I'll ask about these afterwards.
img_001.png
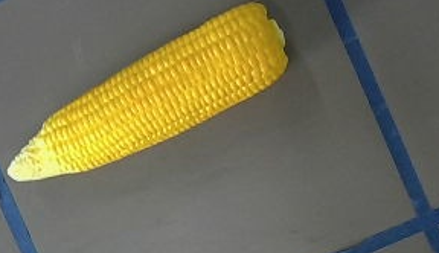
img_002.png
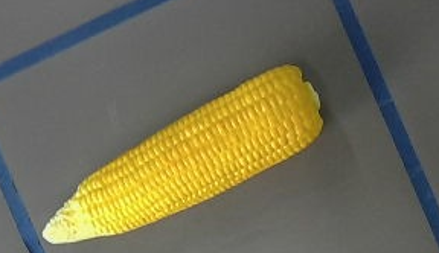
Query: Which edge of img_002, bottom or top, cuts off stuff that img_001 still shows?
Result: bottom
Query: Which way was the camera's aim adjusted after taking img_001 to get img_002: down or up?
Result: up
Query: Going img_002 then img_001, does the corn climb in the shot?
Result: yes
